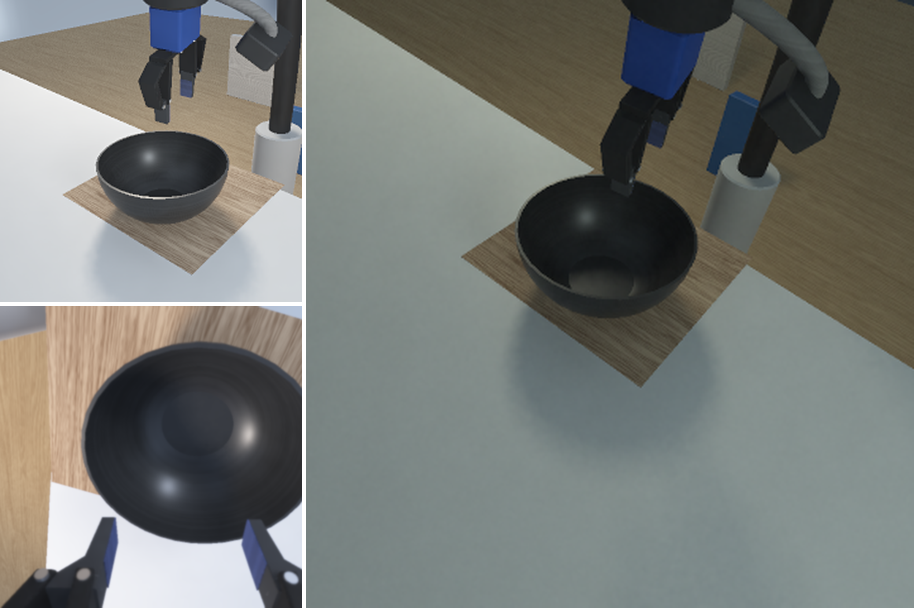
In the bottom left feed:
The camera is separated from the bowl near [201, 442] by 10.7 in.
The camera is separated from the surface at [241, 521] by 9.6 in.
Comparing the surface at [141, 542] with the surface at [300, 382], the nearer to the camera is the surface at [300, 382].
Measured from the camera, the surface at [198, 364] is 8.3 in away.
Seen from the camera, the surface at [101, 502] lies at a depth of 14.2 in.
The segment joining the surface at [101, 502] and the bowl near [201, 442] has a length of 6.9 in.
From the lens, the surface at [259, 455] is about 9.7 in away.
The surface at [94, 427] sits 8.5 in from the camera.
